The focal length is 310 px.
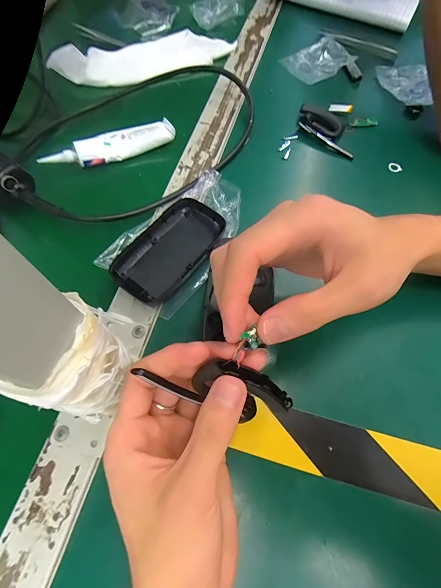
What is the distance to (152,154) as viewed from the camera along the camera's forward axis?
1.165ft

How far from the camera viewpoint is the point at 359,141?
0.349m

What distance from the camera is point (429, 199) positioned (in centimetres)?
34.7

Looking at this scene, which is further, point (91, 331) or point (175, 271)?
point (175, 271)

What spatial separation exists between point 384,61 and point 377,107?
0.103m

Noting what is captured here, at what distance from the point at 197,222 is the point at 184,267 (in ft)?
0.167

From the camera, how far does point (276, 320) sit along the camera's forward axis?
161 millimetres

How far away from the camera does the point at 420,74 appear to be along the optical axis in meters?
0.402

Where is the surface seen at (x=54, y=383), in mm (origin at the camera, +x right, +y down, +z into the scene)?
(-73, 39, 136)

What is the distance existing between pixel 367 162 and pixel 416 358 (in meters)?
0.219

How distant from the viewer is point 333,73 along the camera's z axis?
0.399 metres

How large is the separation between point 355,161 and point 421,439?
0.917 feet

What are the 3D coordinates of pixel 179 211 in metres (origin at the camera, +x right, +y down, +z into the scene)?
(-0.039, -0.079, 0.297)

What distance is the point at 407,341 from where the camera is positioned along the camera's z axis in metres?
0.250

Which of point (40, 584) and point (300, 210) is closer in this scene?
point (300, 210)

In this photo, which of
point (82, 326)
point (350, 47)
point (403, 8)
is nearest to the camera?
point (82, 326)

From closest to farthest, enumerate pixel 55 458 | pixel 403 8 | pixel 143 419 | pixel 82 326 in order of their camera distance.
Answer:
pixel 82 326 → pixel 143 419 → pixel 55 458 → pixel 403 8

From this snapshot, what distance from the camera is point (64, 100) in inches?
15.30

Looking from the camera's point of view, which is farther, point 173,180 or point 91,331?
point 173,180

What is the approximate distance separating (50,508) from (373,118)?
1.596 ft

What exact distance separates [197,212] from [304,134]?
0.553 feet

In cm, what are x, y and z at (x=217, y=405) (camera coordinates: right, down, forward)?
(-0.1, 5.5, 15.2)

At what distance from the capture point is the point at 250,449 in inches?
8.73
